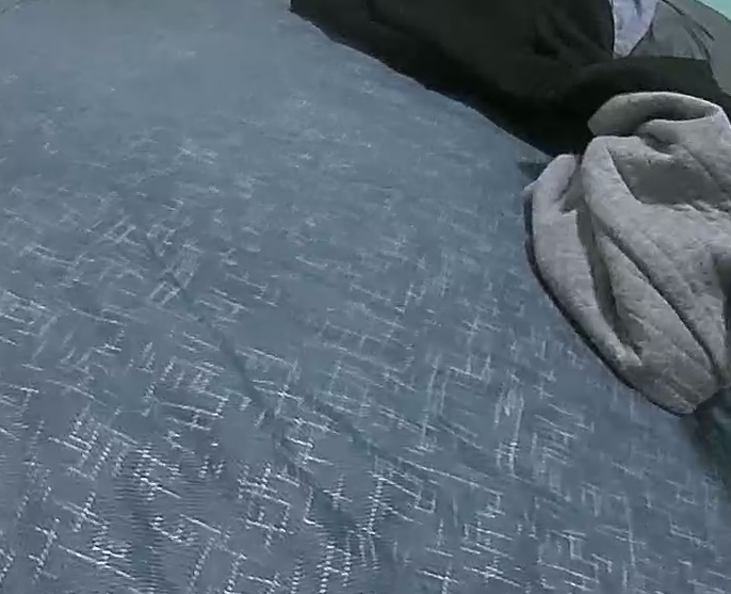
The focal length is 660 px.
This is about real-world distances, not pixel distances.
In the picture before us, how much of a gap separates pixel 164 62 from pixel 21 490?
311mm

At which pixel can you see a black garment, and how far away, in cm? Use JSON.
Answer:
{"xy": [510, 22], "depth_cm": 59.0}

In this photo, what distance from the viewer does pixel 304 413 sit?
0.782ft

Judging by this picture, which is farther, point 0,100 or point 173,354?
point 0,100

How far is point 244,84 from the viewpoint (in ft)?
1.37

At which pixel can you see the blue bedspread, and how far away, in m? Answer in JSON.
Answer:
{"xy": [29, 321], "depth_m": 0.210}

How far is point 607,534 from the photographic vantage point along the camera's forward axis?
24.5 cm

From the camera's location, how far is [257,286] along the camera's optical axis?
28.4cm

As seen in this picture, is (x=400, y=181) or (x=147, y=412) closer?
(x=147, y=412)

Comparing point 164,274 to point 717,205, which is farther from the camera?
point 717,205

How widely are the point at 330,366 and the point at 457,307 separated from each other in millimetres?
93

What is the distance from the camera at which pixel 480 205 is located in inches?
16.98

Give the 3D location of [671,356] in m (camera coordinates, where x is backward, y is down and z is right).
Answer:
(-0.321, 0.027, 0.161)

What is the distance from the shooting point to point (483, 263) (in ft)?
1.23

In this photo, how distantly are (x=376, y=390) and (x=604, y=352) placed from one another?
0.15m

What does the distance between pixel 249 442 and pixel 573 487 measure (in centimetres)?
14.0

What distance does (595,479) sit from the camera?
0.27m

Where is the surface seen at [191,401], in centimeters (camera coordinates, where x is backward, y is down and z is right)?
(-22.0, 3.4, -6.1)

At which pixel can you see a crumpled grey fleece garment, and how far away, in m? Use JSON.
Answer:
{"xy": [660, 246], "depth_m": 0.337}

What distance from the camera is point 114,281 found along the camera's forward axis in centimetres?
24.3
